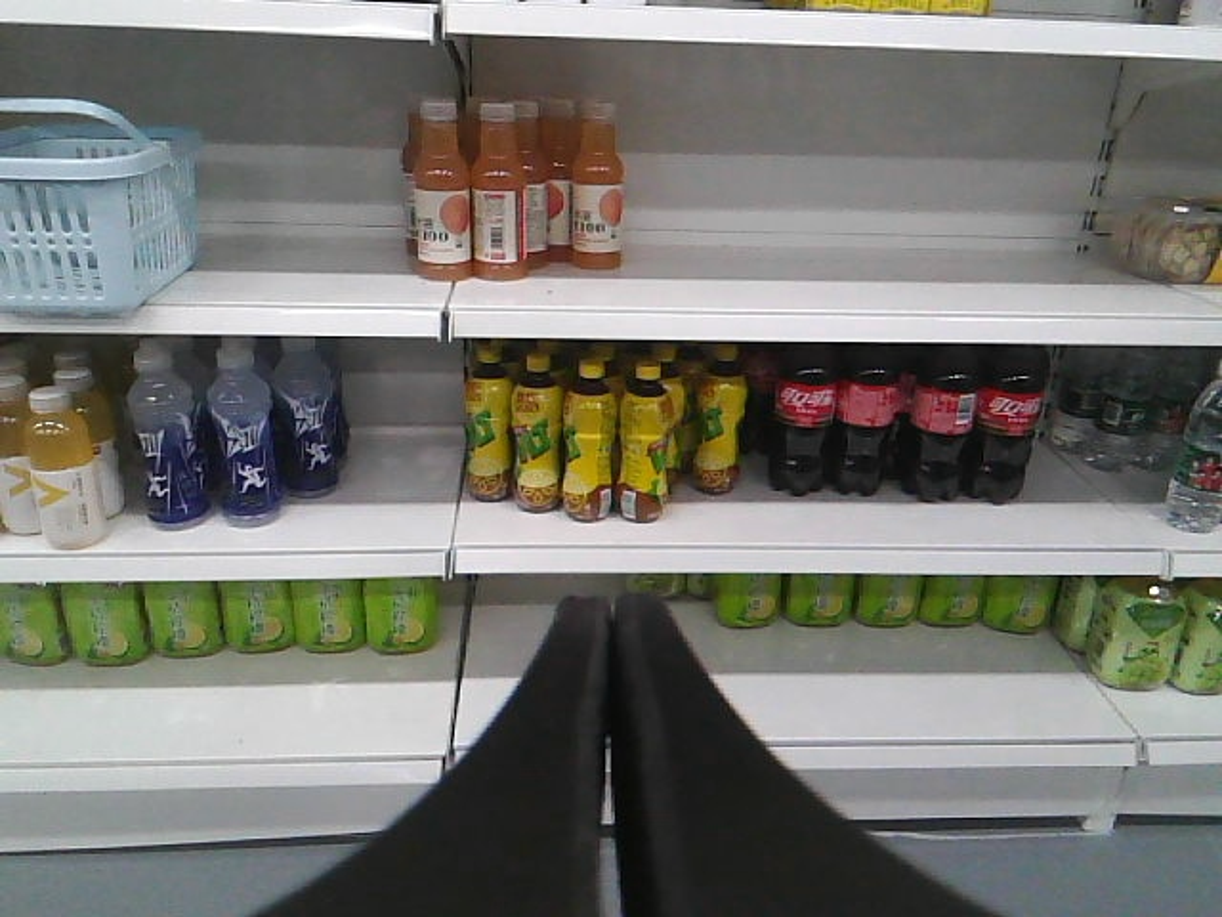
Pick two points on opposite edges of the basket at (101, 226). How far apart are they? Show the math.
Actual size ≈ 19.9 cm
Edge pixels: (101, 106), (101, 316)
Size in pixels = 316 - 106 = 210 px
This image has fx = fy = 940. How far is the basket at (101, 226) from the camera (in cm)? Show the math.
Depth = focal length * actual size / size in pixels = 940 * 19.9 / 210 = 89.1 cm
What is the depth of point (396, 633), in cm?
133.8
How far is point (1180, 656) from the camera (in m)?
1.316
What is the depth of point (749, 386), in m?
1.307
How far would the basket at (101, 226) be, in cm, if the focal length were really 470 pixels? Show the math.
Depth = focal length * actual size / size in pixels = 470 * 19.9 / 210 = 44.5 cm
